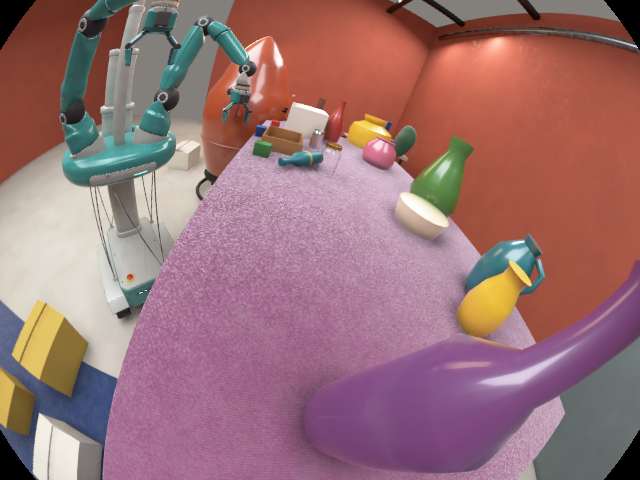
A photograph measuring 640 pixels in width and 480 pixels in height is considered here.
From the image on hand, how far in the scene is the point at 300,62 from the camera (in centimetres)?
307.7

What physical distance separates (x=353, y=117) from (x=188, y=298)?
4379mm

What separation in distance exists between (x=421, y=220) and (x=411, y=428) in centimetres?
62.0

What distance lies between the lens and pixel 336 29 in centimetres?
269.1

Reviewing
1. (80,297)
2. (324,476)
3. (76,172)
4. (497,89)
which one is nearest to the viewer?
(324,476)

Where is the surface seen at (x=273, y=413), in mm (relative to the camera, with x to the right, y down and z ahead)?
(-53, 197, 197)

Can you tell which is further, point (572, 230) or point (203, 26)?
point (572, 230)

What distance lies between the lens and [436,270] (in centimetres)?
54.8

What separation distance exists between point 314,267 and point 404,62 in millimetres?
4634

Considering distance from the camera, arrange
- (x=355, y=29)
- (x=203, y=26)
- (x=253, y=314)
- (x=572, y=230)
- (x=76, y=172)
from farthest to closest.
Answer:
(x=355, y=29)
(x=572, y=230)
(x=203, y=26)
(x=76, y=172)
(x=253, y=314)

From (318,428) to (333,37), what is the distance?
4576 mm

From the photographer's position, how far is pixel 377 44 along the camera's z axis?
288.3 centimetres

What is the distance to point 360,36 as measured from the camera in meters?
2.79

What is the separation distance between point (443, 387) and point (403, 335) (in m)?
0.28

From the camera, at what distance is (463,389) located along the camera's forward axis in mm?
82

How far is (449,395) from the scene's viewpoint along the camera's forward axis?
83 mm

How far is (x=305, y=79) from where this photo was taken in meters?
3.29

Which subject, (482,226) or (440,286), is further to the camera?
(482,226)

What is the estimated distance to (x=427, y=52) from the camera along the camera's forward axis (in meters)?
2.92

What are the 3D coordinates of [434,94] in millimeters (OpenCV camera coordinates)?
(1887, -2398, 2812)

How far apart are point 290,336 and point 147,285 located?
3.153ft

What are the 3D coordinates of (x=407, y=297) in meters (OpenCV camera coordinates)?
(0.180, 0.118, 0.427)

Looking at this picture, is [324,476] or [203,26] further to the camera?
[203,26]
